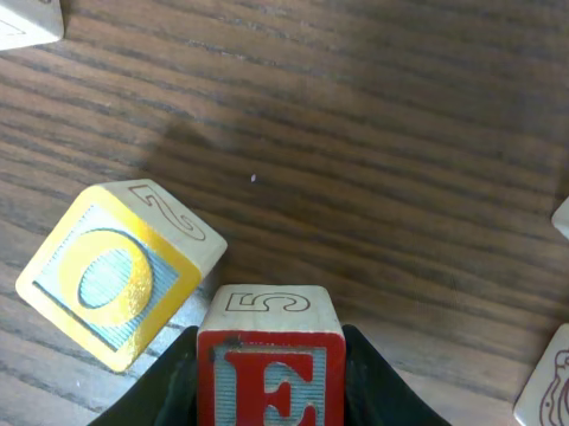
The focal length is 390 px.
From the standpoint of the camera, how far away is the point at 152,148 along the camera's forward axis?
10.2 cm

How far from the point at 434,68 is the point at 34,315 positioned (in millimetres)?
130

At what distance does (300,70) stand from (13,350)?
0.116m

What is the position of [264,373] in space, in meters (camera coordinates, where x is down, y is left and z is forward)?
(0.031, 0.004, 0.075)

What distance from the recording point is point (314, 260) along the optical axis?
105 millimetres

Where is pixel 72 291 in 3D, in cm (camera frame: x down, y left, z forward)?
(1.6, 4.3, 7.6)

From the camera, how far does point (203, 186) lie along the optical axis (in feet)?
0.339

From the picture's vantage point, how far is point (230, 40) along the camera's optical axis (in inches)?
3.90

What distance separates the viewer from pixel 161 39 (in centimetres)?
9.9

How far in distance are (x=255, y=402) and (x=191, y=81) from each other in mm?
79

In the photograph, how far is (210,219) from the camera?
104 mm

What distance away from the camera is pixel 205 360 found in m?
0.075

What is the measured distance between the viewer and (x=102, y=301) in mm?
76

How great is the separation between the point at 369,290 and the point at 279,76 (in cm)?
6.2

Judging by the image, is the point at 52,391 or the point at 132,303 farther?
the point at 52,391

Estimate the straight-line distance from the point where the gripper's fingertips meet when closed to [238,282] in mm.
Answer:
20

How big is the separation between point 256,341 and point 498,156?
0.253 ft

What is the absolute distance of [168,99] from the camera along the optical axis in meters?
0.101

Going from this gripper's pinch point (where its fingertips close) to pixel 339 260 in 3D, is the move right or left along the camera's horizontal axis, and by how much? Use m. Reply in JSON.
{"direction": "right", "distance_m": 0.021}

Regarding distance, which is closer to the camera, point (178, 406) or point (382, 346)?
point (178, 406)

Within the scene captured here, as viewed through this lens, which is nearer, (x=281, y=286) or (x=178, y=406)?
(x=178, y=406)

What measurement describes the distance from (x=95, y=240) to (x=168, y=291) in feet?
0.059

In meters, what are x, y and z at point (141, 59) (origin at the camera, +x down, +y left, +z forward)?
(-0.041, 0.038, 0.100)

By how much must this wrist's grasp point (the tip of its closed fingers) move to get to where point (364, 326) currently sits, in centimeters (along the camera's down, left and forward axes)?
(-0.3, -2.8, 1.2)

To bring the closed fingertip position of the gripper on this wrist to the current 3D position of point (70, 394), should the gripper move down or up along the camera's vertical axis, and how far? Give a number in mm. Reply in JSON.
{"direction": "down", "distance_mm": 21}
